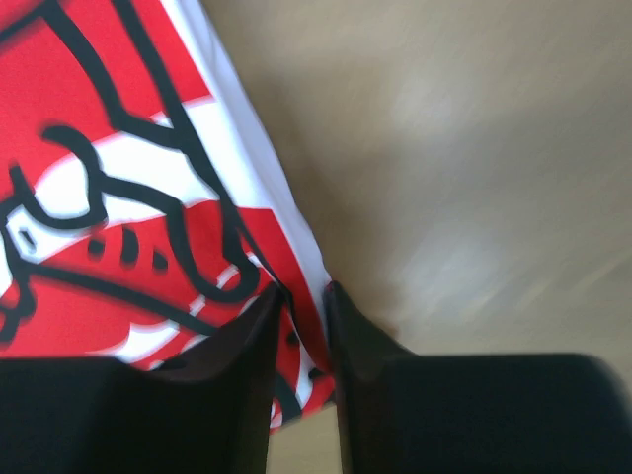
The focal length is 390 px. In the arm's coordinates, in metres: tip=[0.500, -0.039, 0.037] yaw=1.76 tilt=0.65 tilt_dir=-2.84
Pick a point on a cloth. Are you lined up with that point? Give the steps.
Cloth: pixel (148, 178)
Spot straight below the gripper: (304, 285)
Offset right in the picture ≈ -0.061 m
Offset up in the picture ≈ 0.042 m
Picture right, in the arm's axes = (cos(yaw), sin(yaw)) = (cos(1.76), sin(1.76)) = (-0.188, 0.982)
Picture up, in the arm's axes = (-sin(yaw), cos(yaw)) = (-0.982, -0.188)
Move = offset right × picture right + offset up × picture up = -0.061 × (-0.188, 0.982) + 0.042 × (-0.982, -0.188) = (-0.030, -0.068) m
Target = tip + move = (0.500, -0.039) + (-0.030, -0.068) = (0.470, -0.107) m
Distance to move = √((-0.030)² + (-0.068)²) = 0.074 m
Lined up (within 0.02 m)? 0.074 ≥ 0.02, so no
